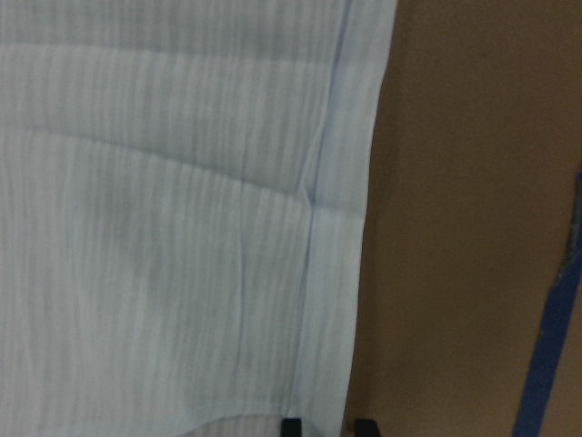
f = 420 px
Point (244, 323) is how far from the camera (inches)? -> 5.9 inches from the camera.
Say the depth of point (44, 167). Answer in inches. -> Roughly 5.6 inches.
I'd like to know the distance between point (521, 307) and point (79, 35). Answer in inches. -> It comes to 6.9 inches.
